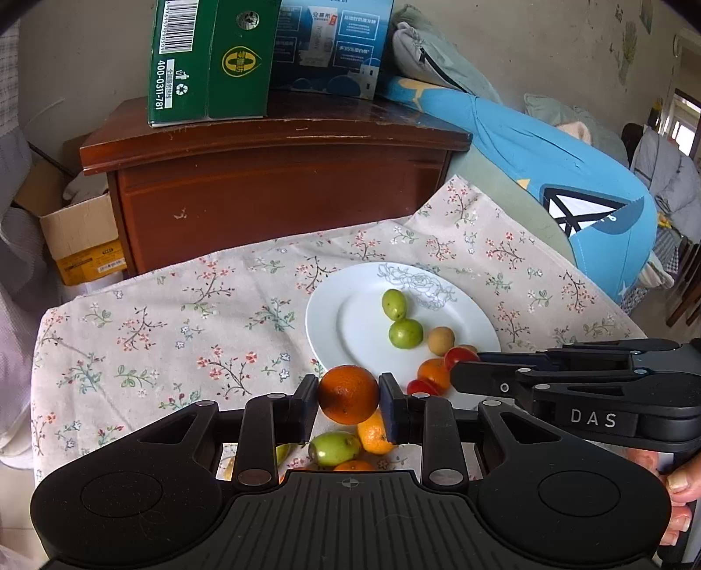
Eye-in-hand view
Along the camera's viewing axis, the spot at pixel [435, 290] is 377 mm out.
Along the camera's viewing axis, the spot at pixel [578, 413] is 101 mm out.
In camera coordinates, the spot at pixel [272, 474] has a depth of 61 mm.
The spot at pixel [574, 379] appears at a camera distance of 120 mm.
